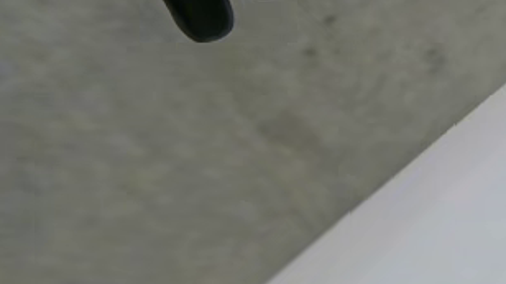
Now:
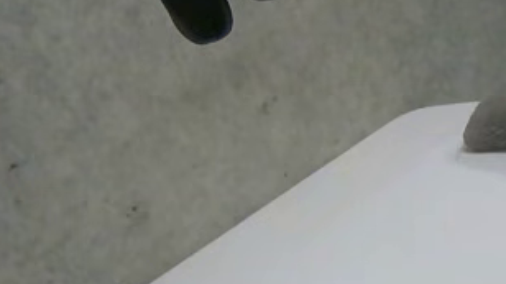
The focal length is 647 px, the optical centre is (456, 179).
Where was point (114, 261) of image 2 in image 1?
[422, 105]
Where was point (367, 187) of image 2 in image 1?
out of view
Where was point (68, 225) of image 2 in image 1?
[379, 71]
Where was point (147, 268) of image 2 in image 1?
[450, 111]
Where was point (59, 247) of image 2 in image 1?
[376, 91]
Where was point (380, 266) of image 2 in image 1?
out of view
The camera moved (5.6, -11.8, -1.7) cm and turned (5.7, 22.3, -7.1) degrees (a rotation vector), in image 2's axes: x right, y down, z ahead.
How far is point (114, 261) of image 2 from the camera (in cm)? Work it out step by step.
In image 1: (422, 105)
Lens distortion: small
Corrected for the turn = (422, 105) rotated by (-5.7, -22.3, 7.1) degrees = (159, 145)
Shift in y = 145 − 261 = -116 px
Pixels from centre = 145 − 179 = -34 px
Depth = (focal length × move down − pixels from centre × move ahead) / shift = (647 × (-11.8) − (-34) × (-1.7)) / (-116) = (-7634.6 − 57.8) / (-116) = -7692.4 / (-116) = 66.3 cm
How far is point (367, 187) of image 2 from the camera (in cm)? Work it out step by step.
In image 1: out of view, so can't triangulate
Estimated depth ≈ 72.9 cm
